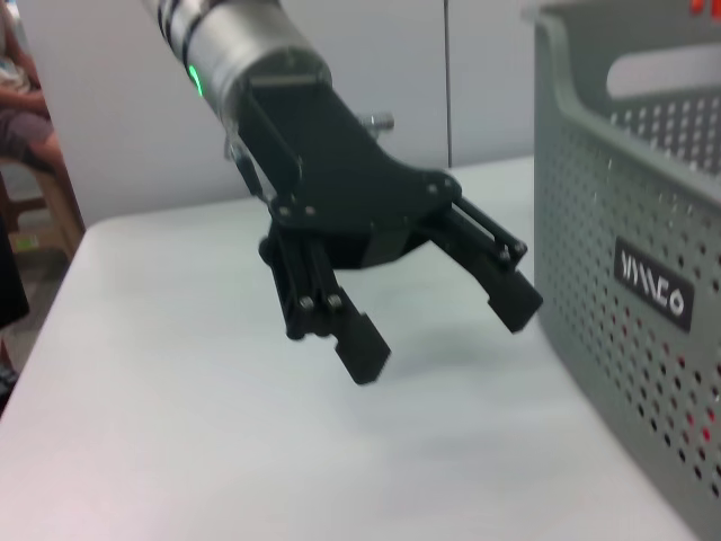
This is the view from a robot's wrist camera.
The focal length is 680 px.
Please tell me the depth of the spot at pixel (622, 406) as seen from the camera. Round it. Write numbers in words.
thirty-three centimetres

From where this photo was taken, how far away is the spot at pixel (319, 154)? Round it. Write numbers in words.
twenty-nine centimetres

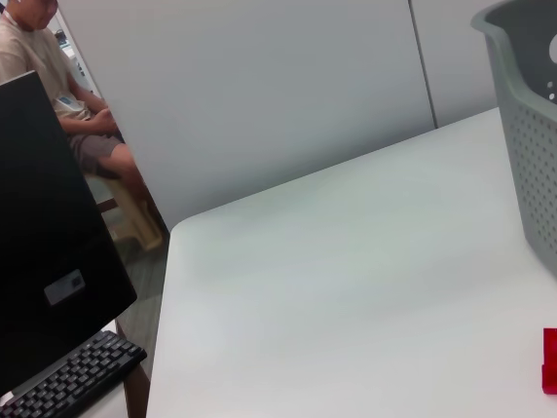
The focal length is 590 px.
Please tell me the depth of the spot at pixel (297, 113) as seen from the camera. Round it. Write numbers in words.
seventy-six centimetres

From where this photo was taken, how far away is the spot at pixel (332, 200)? Round it. Write numbers in words.
sixty-eight centimetres

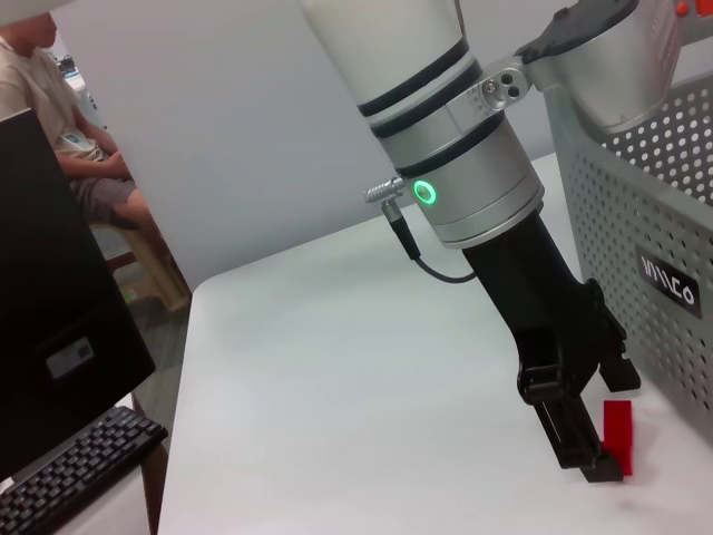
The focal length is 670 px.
Please tell me the depth of the spot at pixel (459, 468) as seen from the camera. Round it. Write numbers in words.
forty-one centimetres

From where this photo was taken, how far away is the spot at pixel (636, 132)? Round it. Write numbers in words.
forty-nine centimetres

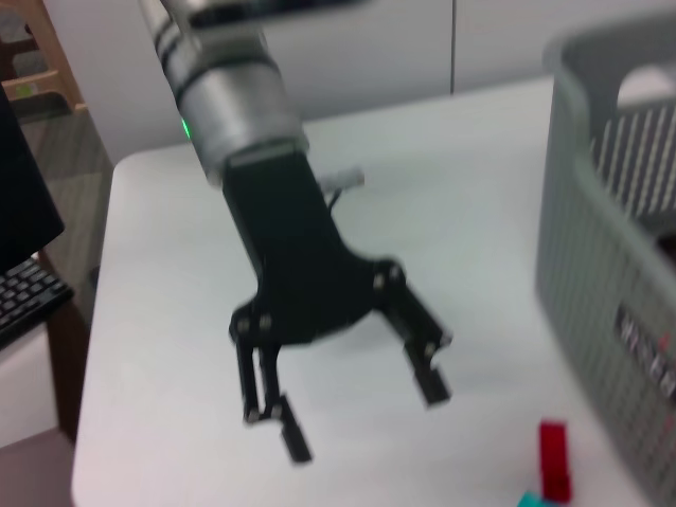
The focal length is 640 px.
Please tell me the depth of the spot at pixel (447, 196) as seen from the camera. Round it. Write numbers in words.
fifty-six centimetres

From where this photo was taken, how far away is the spot at pixel (359, 306)? Round it. Write numbers in words.
thirty centimetres

